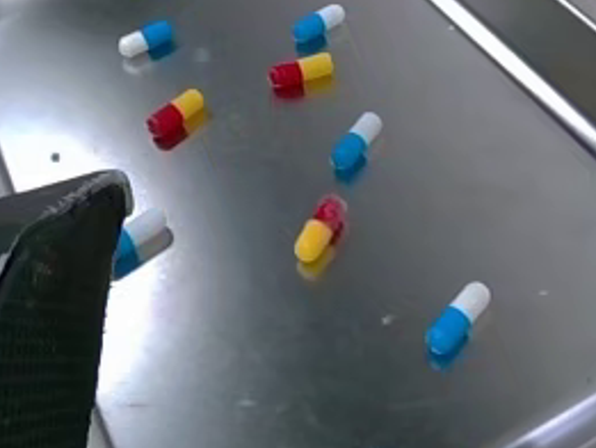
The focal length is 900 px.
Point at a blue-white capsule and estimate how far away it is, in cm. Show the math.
Position in the image: (455, 316)
Edge pixels: (429, 357), (488, 287)
Size in the image = √((488 - 429)² + (357 - 287)²) = 92 px
True size ≈ 2.4 cm
Distance from the camera = focal length · true size / size in the image = 900 · 2.4 / 92 = 23.5 cm
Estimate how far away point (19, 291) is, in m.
0.072
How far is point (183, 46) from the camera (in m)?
0.311
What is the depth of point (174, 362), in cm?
22.1
